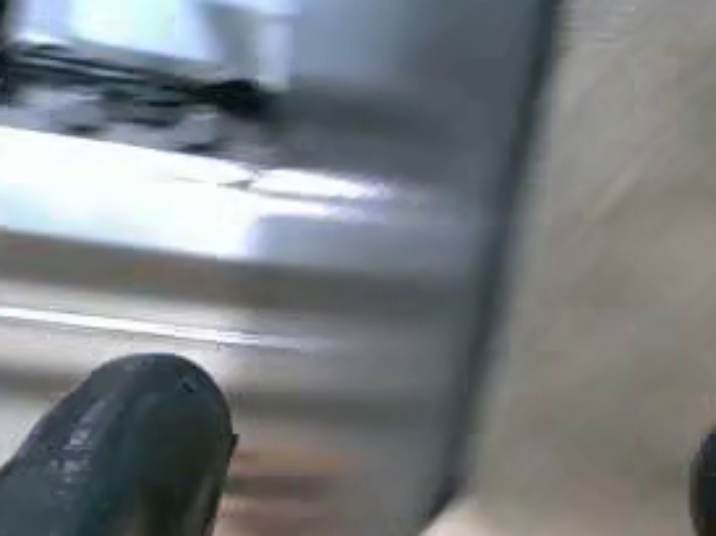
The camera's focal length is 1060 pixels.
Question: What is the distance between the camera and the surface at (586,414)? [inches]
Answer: 8.0 in

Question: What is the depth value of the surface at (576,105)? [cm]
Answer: 19.7 cm

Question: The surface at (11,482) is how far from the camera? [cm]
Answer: 7.3 cm

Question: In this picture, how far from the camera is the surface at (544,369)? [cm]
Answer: 20.6 cm

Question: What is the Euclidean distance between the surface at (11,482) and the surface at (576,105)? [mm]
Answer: 147 mm

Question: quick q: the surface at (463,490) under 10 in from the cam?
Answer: yes

